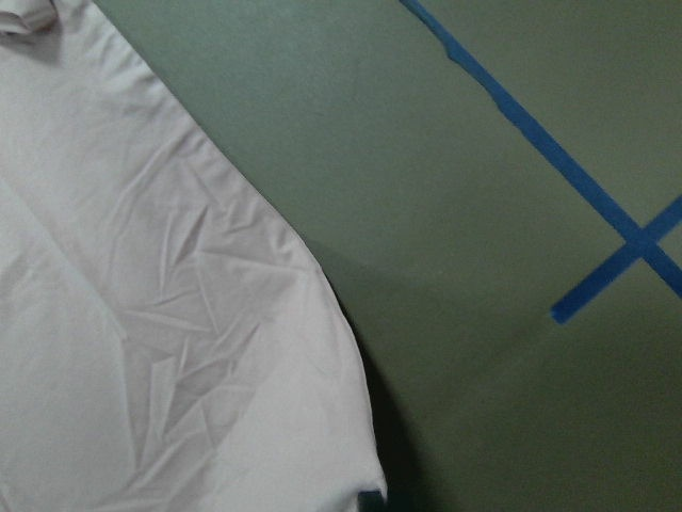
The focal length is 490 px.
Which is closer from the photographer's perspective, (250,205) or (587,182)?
(587,182)

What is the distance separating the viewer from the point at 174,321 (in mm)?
295

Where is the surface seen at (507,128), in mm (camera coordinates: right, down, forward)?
(92, -70, 274)

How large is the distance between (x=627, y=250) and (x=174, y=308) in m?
0.255

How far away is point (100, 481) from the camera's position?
11.49 inches

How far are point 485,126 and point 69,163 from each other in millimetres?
257

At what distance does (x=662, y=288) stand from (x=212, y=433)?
25.7cm

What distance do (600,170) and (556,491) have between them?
6.68 inches

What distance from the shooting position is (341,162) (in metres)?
0.288

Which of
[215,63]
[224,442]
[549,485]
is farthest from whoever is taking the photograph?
[215,63]

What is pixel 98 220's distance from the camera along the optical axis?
30.7 centimetres

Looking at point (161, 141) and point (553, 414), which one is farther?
point (161, 141)

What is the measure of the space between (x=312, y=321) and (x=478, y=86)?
162 mm

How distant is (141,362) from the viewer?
296 millimetres

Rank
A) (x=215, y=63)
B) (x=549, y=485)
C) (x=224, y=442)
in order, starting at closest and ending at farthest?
1. (x=549, y=485)
2. (x=224, y=442)
3. (x=215, y=63)

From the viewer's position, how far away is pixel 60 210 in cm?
31.1

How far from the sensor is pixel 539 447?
25.6 cm

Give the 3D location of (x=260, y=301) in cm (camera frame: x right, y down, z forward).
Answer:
(-4.8, 2.7, 28.7)

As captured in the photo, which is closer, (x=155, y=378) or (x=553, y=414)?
(x=553, y=414)

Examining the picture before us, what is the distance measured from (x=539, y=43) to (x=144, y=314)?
10.94 inches

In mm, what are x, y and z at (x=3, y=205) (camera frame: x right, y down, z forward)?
(-218, -32, 317)

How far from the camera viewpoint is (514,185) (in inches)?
10.66

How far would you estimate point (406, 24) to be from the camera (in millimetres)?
288
